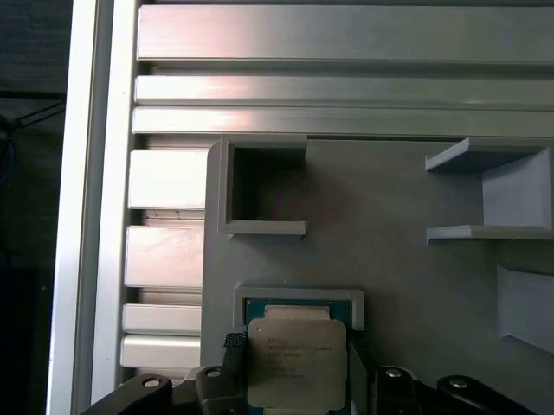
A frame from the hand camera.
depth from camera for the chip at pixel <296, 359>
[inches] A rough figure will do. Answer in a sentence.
The chip at pixel <296, 359> is at a depth of 6 inches.

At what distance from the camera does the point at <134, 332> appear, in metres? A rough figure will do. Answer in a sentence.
The camera sees the point at <134, 332> at a depth of 0.17 metres.

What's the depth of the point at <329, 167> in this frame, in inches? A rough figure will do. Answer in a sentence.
The camera is separated from the point at <329, 167> by 7 inches.

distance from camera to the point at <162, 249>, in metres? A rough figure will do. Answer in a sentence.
In camera coordinates, the point at <162, 249> has a depth of 0.18 metres.

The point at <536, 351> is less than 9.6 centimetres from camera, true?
No.

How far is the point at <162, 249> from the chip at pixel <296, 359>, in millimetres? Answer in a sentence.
The segment joining the point at <162, 249> and the chip at pixel <296, 359> has a length of 85 millimetres.

